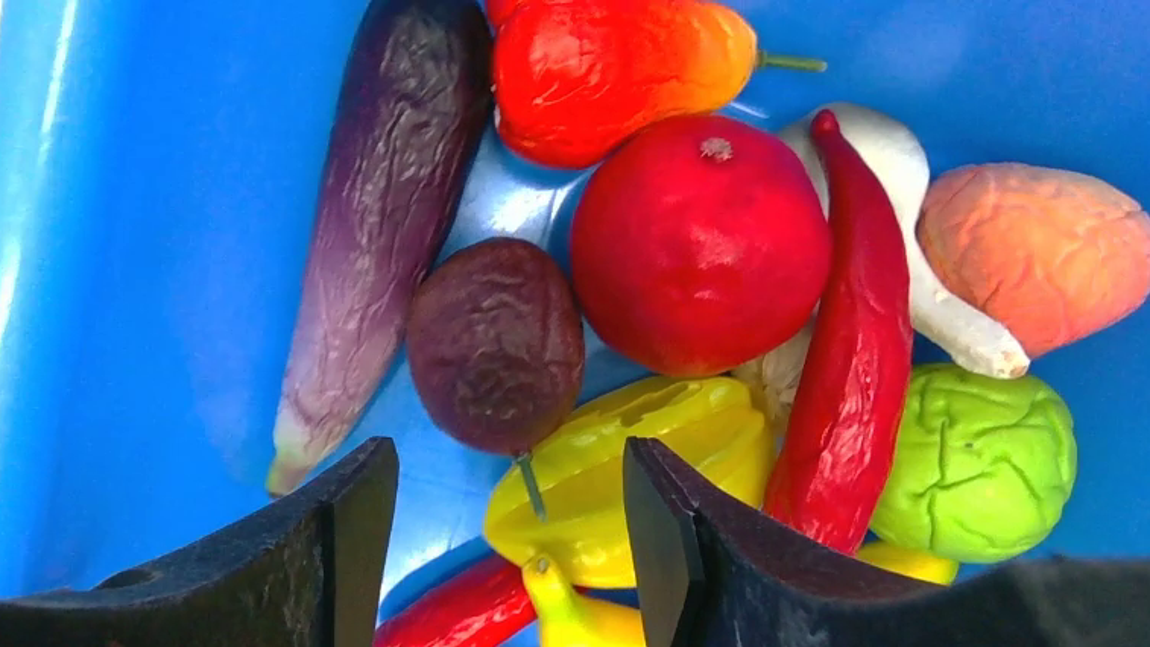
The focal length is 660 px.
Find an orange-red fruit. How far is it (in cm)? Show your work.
Position in the image: (699, 224)
Opposite edges: (579, 298), (813, 191)
Size in the image = √((813 − 579)² + (298 − 191)²) = 257 px
Real size ≈ 6.7 cm
Distance = focal length × real size / size in the image = 660 × 6.7 / 257 = 17.2 cm
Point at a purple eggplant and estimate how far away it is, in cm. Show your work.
Position in the image: (413, 114)
Opposite edges: (313, 233), (433, 260)
Size in the image = √((433 − 313)² + (260 − 233)²) = 123 px
Real size ≈ 3.5 cm
Distance = focal length × real size / size in the image = 660 × 3.5 / 123 = 18.8 cm
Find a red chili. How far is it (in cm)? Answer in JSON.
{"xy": [471, 614], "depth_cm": 22.1}
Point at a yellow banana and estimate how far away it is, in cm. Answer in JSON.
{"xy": [591, 629], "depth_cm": 20.9}
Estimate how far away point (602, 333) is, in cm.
19.1
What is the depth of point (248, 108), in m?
0.142
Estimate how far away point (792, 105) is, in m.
0.217
